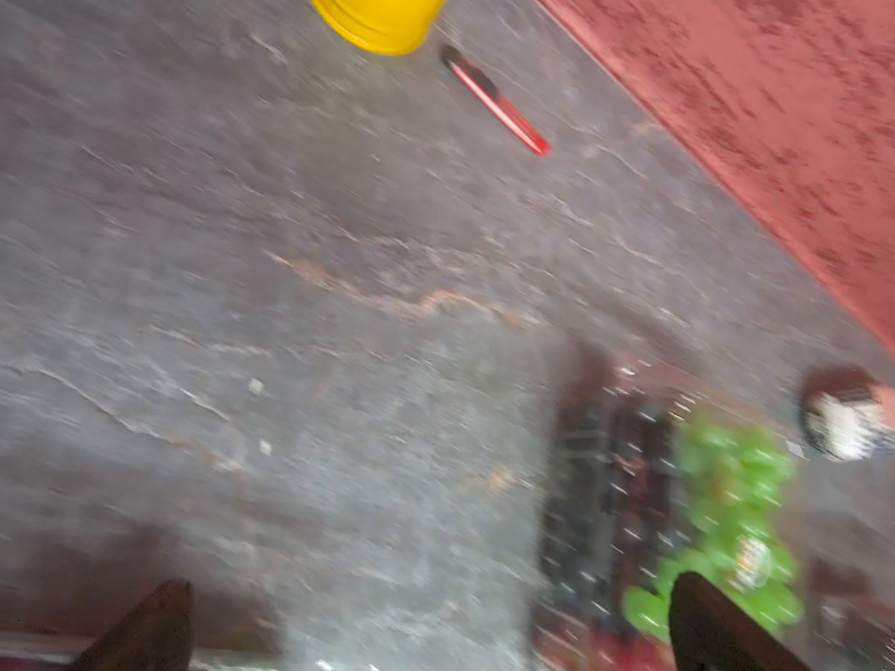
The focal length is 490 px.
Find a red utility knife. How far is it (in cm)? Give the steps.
Position in the image: (459, 65)
Edge pixels: (443, 46), (546, 152)
Size in pixels = √((546 − 443)² + (152 − 46)²) = 148 px
True size ≈ 10.4 cm
Depth = focal length × true size ÷ size in pixels = 490 × 10.4 ÷ 148 = 34.4 cm
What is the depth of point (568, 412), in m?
0.34
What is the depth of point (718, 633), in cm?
7.9
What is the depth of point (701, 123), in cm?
47.3
